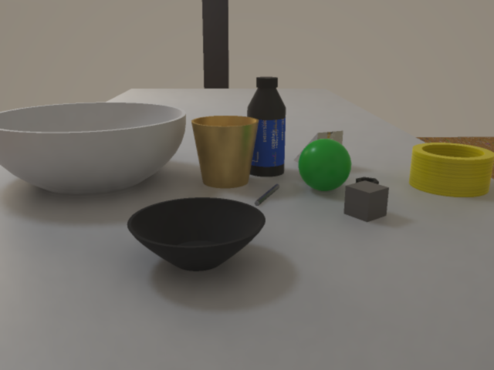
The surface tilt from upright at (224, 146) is 9°.
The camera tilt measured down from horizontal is 17°.
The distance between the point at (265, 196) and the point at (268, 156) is 0.103m.
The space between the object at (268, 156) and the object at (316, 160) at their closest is 0.051m.
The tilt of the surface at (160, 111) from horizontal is 87°.
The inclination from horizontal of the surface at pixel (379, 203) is 90°.
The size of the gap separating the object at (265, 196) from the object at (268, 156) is 0.051m.
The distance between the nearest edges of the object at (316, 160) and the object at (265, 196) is 0.031m.
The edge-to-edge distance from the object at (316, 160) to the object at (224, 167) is 0.062m.
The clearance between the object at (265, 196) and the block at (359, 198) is 0.096m.
